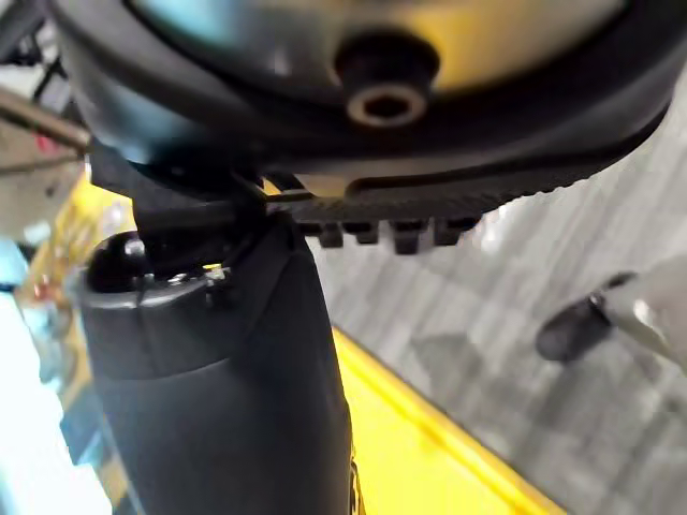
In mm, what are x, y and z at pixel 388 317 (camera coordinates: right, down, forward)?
(82, 120, 707)

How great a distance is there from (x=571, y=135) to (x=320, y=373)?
0.216ft

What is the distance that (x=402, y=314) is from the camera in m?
0.696

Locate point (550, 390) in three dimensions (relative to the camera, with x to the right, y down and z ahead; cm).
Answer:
(34.7, 22.3, 56.6)

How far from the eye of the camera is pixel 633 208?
57.7cm

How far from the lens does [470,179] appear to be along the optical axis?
0.210 feet

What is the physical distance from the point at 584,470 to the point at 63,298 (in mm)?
1188

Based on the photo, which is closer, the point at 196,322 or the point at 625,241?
the point at 196,322

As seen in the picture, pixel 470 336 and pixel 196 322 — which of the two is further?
pixel 470 336

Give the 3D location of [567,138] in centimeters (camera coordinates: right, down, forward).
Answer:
(3.8, -2.1, 5.6)

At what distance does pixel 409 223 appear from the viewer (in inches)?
3.52

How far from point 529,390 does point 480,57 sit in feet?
2.170

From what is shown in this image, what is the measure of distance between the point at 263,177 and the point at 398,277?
66.4 centimetres

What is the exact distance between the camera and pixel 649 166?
1.901ft

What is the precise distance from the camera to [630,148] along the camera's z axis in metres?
0.061

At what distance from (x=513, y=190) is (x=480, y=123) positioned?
0.020 m

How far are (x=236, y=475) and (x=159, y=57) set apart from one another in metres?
0.072

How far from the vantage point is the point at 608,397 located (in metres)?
0.534

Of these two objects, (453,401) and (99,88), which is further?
(453,401)

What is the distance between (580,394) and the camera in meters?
0.549

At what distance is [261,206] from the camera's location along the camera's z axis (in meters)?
0.064
